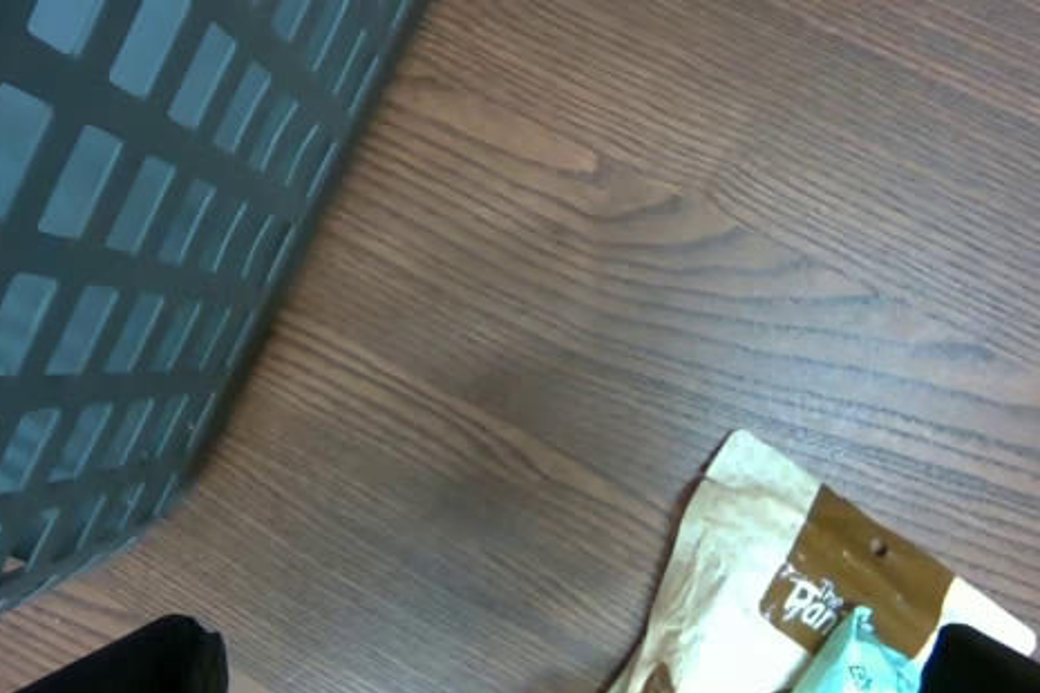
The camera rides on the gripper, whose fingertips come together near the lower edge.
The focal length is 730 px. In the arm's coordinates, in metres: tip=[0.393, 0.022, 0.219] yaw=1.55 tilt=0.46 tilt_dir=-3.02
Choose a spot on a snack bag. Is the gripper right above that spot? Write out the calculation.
Snack bag: at (783, 559)
Going straight down, the gripper lands at: (592, 482)
Error right in the picture ≈ 0.082 m
Error up in the picture ≈ -0.031 m
Picture right, in the arm's axes = (cos(yaw), sin(yaw)) = (cos(1.55), sin(1.55)) = (0.021, 1.000)
Picture up, in the arm's axes = (-sin(yaw), cos(yaw)) = (-1.000, 0.021)
Move = error right × picture right + error up × picture up = 0.082 × (0.021, 1.000) + (-0.031) × (-1.000, 0.021) = (0.033, 0.081) m
Goal = tip + move = (0.393, 0.022) + (0.033, 0.081) = (0.426, 0.103) m
Length of the move = √(0.033² + 0.081²) = 0.087 m
Lined up (within 0.02 m)? 0.087 ≥ 0.02, so no
